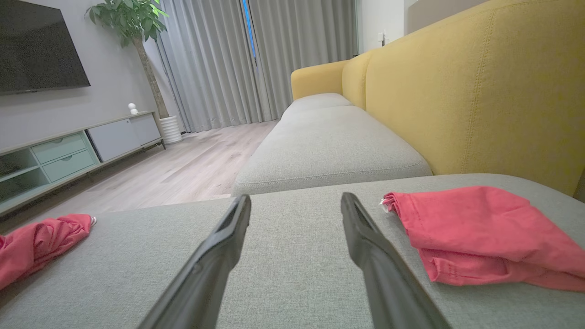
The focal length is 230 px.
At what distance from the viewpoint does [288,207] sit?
380 millimetres

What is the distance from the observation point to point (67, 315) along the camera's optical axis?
0.238m

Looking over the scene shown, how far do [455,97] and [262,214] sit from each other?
50.1 centimetres

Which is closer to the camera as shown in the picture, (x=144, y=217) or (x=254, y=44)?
(x=144, y=217)

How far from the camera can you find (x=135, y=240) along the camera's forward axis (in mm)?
355

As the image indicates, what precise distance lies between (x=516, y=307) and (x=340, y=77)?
2666mm

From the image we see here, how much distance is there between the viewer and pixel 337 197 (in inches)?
15.47

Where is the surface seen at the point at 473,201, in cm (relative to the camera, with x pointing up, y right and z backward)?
(-2.2, 20.7, -25.4)

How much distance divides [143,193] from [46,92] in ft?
4.703

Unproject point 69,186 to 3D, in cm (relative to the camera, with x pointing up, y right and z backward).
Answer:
(-3.8, -211.7, -206.1)

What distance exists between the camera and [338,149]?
665mm

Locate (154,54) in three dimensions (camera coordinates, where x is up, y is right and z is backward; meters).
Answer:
(1.901, -2.050, -3.262)

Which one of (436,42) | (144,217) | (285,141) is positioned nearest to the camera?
(144,217)

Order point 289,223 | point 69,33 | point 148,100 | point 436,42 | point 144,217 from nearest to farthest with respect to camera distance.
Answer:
point 289,223 < point 144,217 < point 436,42 < point 69,33 < point 148,100

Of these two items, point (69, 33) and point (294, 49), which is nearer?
point (69, 33)

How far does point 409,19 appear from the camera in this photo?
140.8 cm

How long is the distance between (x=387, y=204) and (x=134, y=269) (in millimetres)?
343

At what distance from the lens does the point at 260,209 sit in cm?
38.8

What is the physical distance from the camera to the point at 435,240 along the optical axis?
0.210 metres

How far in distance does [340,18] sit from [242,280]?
3685 millimetres

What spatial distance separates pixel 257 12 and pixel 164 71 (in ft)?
5.527

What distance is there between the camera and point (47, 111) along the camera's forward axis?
6.171 feet

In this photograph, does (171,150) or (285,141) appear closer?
(285,141)
